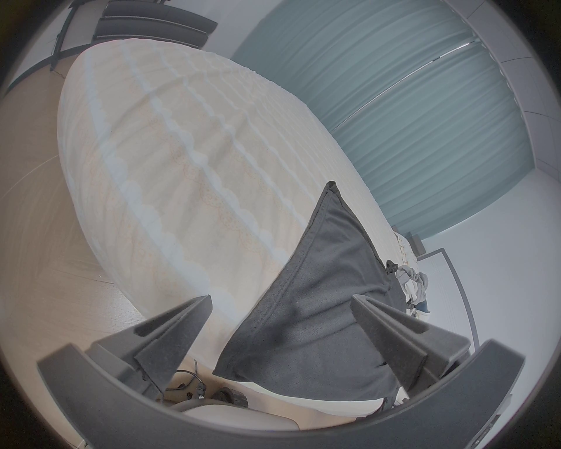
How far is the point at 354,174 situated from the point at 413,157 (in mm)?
941

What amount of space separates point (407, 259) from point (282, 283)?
1.41m

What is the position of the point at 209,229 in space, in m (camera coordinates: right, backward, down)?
(-0.060, -0.123, 0.004)

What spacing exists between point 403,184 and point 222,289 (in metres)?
1.86

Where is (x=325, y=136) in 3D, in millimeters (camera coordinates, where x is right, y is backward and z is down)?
(271, -812, -530)

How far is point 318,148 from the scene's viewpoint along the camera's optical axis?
516 millimetres

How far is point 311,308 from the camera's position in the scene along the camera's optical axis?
0.15 metres

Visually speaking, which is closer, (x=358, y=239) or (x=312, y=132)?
(x=358, y=239)

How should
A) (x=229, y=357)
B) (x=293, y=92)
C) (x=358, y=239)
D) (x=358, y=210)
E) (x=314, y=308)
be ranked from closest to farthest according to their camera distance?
(x=229, y=357) < (x=314, y=308) < (x=358, y=239) < (x=358, y=210) < (x=293, y=92)

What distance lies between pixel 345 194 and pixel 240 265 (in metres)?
0.45

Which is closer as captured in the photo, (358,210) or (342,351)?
(342,351)

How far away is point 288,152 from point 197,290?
295mm

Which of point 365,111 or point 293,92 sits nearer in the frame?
point 365,111

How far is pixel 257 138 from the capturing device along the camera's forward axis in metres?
0.24

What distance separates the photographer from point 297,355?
0.399ft

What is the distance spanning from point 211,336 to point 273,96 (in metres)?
0.68

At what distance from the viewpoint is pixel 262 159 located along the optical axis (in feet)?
0.73

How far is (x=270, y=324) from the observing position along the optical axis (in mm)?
120

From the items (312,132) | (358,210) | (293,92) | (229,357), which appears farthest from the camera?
(293,92)

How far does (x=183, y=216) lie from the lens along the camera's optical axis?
0.11 m

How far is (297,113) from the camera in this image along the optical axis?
599 millimetres

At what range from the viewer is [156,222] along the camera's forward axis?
9.5 centimetres

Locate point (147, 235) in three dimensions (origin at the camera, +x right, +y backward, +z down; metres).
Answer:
(-0.097, -0.089, 0.008)
